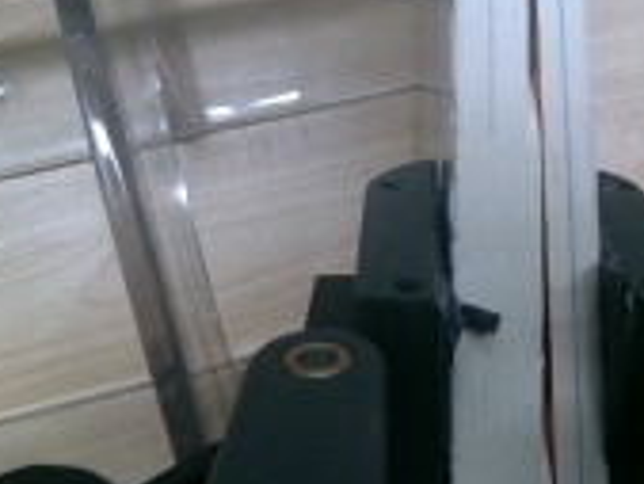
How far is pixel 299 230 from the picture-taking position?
0.686 feet

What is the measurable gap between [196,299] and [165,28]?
0.07 m

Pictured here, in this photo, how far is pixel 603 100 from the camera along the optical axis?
21.3 centimetres

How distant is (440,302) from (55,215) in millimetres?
147

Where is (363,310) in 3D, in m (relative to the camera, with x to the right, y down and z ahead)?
(0.004, 0.007, 0.081)

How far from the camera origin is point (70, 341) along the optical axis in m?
0.20

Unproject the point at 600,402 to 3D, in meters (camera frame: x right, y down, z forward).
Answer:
(0.029, 0.017, 0.083)

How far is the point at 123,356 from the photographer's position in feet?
0.67

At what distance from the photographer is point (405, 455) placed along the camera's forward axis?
0.08 metres

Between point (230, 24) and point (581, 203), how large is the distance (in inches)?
5.67

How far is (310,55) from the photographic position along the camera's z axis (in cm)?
21.3

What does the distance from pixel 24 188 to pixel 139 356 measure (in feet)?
0.16

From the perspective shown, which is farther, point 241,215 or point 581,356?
point 241,215

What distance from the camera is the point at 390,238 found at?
0.09m

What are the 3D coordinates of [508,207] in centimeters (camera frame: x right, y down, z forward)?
(2.0, -0.4, 8.8)

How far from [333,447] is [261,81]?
0.520 ft

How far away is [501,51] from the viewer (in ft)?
0.30

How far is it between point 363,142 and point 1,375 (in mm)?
102

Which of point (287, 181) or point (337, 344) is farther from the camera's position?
point (287, 181)

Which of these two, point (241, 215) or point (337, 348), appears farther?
point (241, 215)

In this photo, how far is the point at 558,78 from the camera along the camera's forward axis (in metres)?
0.09
